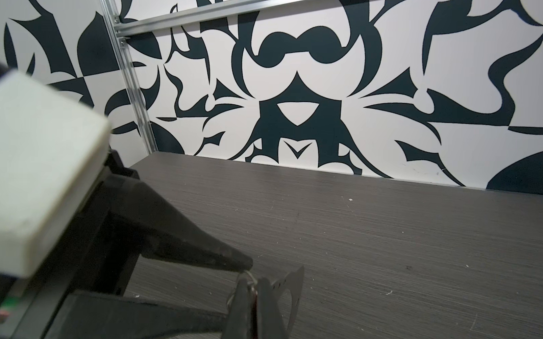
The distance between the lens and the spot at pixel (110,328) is 87 mm.
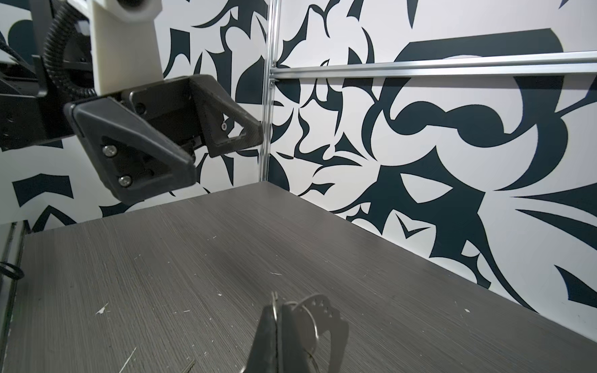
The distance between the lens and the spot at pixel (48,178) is 500 mm.
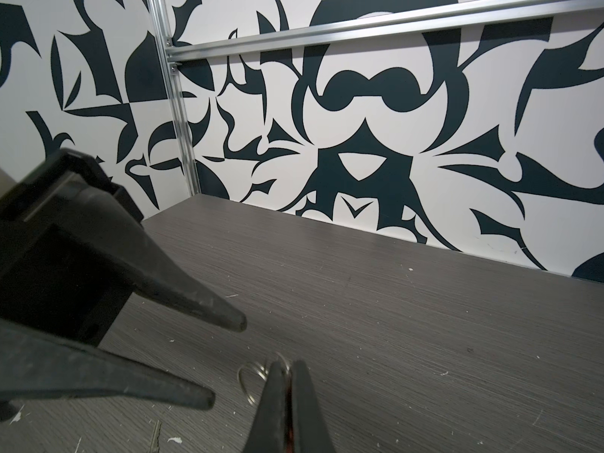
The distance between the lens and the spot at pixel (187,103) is 772 mm.
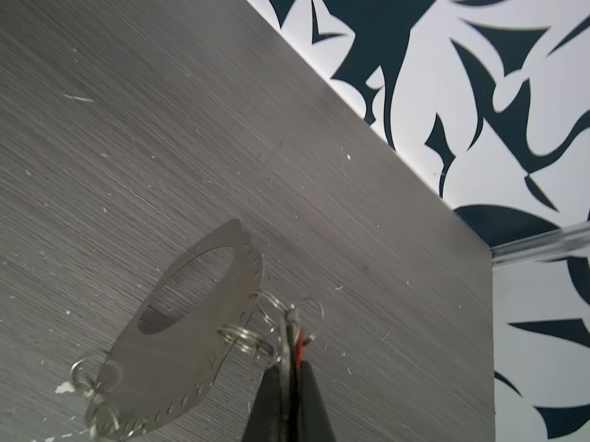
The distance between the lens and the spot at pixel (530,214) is 543 mm.
